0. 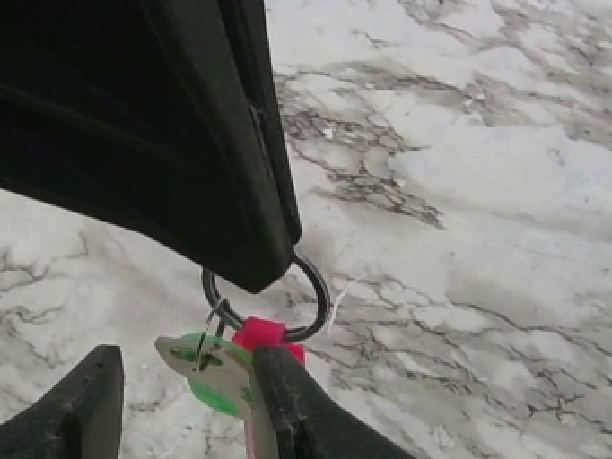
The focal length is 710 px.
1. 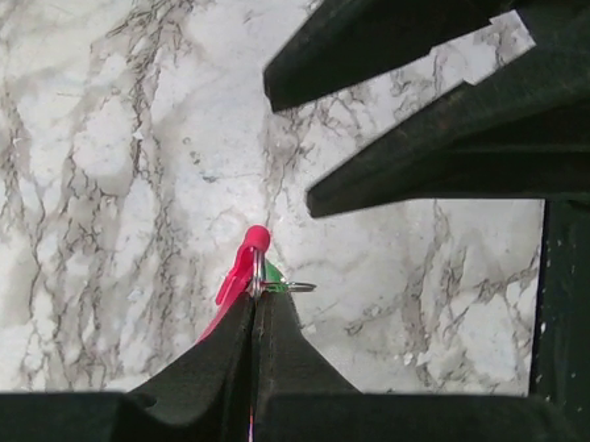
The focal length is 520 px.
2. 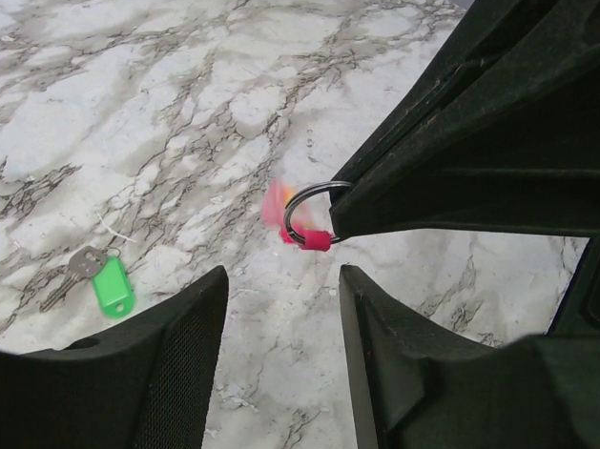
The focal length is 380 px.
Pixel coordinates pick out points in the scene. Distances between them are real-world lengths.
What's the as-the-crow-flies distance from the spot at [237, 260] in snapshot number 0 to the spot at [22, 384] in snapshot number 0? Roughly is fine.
About 24 centimeters.
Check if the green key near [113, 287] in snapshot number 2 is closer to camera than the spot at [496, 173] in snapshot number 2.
No.
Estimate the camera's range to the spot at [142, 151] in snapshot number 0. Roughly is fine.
About 13 centimeters.
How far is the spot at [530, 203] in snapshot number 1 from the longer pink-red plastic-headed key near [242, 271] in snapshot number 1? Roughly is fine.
About 31 centimeters.
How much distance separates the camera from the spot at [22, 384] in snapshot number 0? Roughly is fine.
About 33 centimeters.
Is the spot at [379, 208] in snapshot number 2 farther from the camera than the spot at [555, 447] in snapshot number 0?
No.
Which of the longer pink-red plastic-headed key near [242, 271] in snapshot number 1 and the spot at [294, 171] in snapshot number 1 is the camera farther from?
The spot at [294, 171] in snapshot number 1.
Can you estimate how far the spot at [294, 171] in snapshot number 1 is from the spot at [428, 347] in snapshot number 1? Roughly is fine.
About 16 centimeters.
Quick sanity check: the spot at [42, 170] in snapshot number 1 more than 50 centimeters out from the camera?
No.
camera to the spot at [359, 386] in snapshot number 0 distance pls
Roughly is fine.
About 33 centimeters.
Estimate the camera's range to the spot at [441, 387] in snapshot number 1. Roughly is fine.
About 34 centimeters.
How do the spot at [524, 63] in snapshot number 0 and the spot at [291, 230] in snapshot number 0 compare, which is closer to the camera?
The spot at [291, 230] in snapshot number 0.
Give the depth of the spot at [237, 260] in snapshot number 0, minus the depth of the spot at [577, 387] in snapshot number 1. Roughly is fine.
-20 centimeters.
